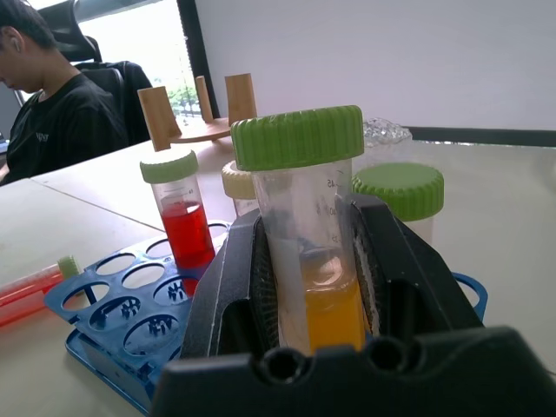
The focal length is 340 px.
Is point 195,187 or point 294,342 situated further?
point 195,187

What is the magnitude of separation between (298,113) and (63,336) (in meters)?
0.26

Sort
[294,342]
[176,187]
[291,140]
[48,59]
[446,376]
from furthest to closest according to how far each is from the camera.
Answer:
[48,59] → [176,187] → [294,342] → [291,140] → [446,376]

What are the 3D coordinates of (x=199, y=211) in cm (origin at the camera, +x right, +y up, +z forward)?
(-4.9, -0.2, 22.6)

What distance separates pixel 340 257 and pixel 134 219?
1.299 feet

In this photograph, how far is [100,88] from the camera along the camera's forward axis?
998 millimetres

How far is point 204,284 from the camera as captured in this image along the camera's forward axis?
2.83 inches

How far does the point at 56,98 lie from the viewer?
3.062 feet

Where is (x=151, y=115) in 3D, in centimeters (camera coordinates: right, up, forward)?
(-22.0, 16.5, 61.5)

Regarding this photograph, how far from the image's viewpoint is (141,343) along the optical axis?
0.557ft

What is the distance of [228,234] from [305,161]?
1.11 inches

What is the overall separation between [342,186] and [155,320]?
0.472 ft

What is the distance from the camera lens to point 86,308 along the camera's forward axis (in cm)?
19.5

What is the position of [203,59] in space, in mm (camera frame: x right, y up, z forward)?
(-200, 424, 975)

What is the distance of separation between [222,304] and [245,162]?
34mm

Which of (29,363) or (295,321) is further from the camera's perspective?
(29,363)

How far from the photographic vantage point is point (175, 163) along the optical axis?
20.1 cm

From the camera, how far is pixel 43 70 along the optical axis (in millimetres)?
939

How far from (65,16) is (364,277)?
1.22m

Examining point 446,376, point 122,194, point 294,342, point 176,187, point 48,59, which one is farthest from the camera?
point 48,59

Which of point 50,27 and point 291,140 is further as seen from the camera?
point 50,27

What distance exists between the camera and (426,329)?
6.6 cm

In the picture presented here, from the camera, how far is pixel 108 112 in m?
0.93
